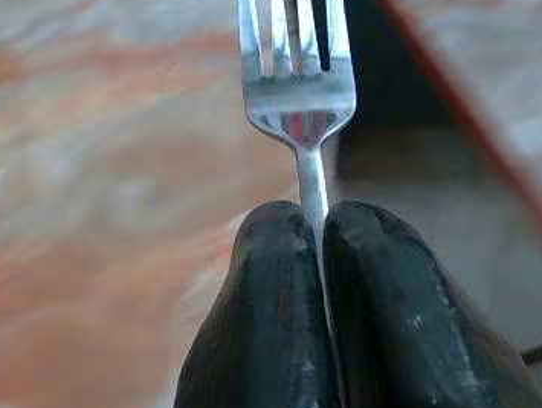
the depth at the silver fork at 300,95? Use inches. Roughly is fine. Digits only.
5

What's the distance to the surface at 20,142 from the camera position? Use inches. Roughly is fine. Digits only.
13

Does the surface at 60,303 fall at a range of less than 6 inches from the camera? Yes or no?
No

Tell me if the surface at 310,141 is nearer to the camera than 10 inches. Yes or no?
Yes

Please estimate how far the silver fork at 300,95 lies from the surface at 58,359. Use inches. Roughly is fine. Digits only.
6

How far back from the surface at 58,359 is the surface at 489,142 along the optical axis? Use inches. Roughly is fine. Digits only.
5

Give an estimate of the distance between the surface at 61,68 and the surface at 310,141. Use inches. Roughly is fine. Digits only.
13

